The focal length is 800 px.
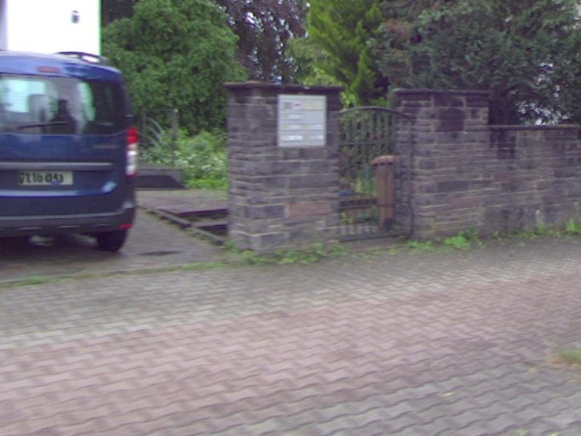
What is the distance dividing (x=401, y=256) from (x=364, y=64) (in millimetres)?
6842

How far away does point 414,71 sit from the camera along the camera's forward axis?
12.5 meters

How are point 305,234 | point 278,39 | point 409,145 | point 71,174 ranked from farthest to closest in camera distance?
1. point 278,39
2. point 409,145
3. point 305,234
4. point 71,174

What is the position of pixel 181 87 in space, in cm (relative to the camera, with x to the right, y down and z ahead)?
(-210, -247, 1605)

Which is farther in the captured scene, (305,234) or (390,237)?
(390,237)

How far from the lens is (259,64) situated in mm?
34042

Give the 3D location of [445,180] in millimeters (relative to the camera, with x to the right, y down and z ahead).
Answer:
(1777, -408, 8995)

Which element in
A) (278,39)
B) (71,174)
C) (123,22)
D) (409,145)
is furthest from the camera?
(278,39)

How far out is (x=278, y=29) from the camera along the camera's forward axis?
34.4 m

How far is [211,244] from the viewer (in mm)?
8265

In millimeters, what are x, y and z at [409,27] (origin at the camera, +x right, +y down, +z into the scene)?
(1887, -2905, 12386)

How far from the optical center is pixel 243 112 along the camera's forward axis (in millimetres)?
7767

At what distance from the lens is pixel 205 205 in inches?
393

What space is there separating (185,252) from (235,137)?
115 cm

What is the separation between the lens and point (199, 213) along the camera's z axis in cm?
968

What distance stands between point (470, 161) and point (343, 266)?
260 cm

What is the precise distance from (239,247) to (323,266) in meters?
0.95

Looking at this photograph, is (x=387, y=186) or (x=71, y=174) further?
(x=387, y=186)

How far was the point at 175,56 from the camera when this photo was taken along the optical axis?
16.4 meters

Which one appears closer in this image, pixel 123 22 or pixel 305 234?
pixel 305 234

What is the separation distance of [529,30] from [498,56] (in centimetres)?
68

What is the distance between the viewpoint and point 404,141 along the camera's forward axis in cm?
913

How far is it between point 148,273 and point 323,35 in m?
7.99
